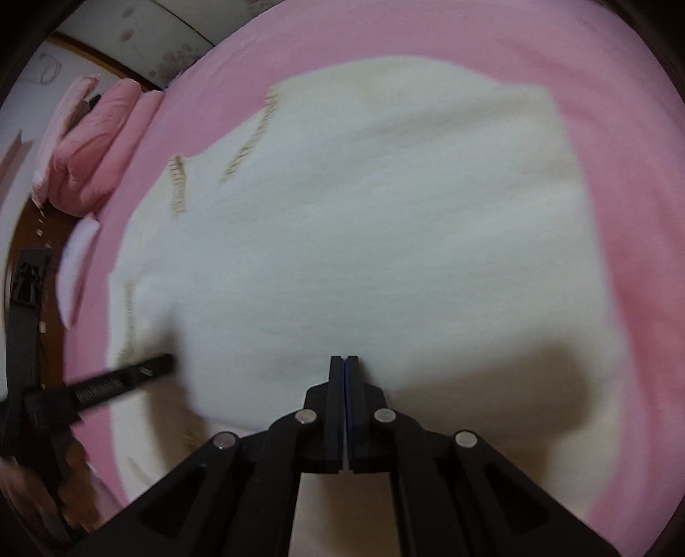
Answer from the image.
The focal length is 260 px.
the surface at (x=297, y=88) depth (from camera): 16.9cm
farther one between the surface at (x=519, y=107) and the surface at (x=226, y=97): the surface at (x=226, y=97)
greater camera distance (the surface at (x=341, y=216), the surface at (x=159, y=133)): the surface at (x=159, y=133)
